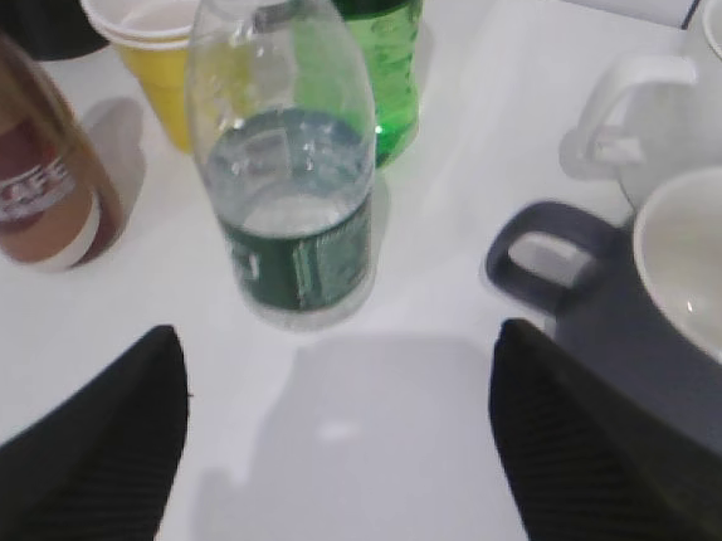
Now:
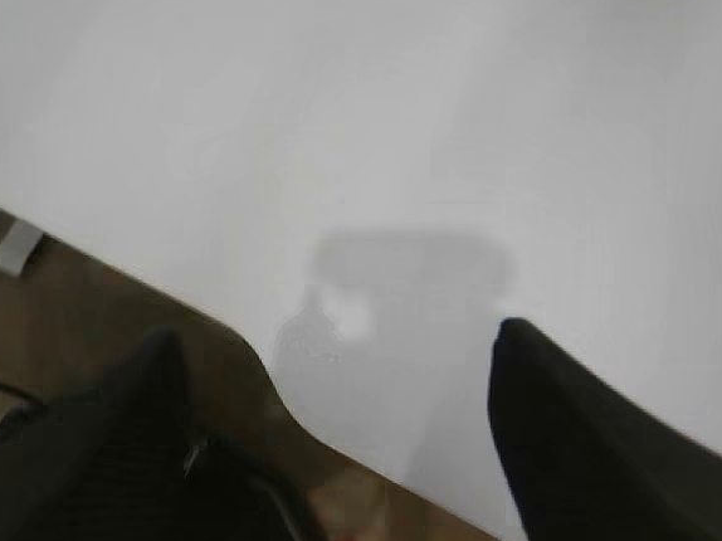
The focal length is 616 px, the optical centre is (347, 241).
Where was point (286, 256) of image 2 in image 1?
out of view
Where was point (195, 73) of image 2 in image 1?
out of view
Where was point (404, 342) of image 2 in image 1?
out of view
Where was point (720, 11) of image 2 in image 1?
out of view
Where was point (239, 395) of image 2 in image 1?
out of view
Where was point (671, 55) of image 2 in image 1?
out of view
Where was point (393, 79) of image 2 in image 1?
out of view
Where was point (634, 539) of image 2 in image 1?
on the gripper
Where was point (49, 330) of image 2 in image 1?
out of view
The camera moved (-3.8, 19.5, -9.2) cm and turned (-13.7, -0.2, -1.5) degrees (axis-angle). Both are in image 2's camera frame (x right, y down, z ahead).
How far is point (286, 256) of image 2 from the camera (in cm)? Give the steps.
Same point in image 1: out of view, so can't triangulate
Depth by eye: about 27.9 cm
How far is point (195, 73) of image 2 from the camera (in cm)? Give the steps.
Same point in image 1: out of view, so can't triangulate
Depth by eye: about 30.7 cm
